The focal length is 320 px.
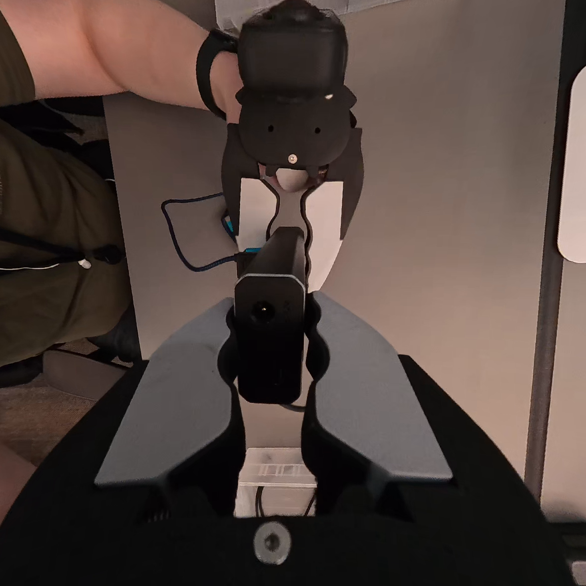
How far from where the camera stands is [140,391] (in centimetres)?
7.9

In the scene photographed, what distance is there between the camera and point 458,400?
465 mm

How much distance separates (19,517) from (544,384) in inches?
22.32

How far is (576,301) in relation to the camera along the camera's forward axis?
1.432ft

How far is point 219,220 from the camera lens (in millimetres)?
468

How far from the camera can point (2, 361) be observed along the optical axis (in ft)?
1.418

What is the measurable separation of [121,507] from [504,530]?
6.7 cm

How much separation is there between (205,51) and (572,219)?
1.488 feet

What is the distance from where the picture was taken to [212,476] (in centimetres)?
6.7

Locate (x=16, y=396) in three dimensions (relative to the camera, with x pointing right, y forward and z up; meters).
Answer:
(-1.267, 1.374, -0.479)

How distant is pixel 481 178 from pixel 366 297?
0.202m

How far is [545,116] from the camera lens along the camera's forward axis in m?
0.418

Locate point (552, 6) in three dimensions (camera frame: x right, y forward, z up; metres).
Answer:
(0.288, 0.406, 0.317)

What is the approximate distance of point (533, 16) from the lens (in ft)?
1.339

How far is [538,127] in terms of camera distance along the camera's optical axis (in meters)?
0.419

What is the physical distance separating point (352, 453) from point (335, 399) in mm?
15

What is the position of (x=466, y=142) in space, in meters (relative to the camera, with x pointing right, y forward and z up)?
(0.213, 0.428, 0.182)
